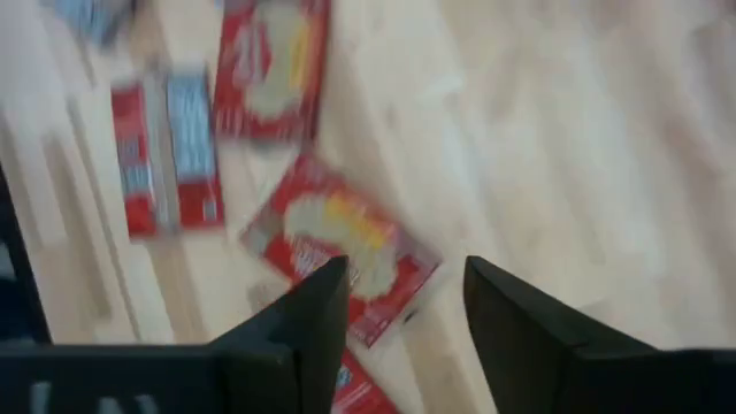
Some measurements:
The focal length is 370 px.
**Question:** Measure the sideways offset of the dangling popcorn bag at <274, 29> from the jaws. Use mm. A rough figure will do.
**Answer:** 106 mm to the left

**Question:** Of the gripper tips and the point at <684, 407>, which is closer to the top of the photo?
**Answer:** the gripper tips

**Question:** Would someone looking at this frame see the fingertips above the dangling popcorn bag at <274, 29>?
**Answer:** no

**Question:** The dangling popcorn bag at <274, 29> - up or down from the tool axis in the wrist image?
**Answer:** up

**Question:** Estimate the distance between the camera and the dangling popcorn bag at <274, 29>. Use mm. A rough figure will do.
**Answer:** 364 mm

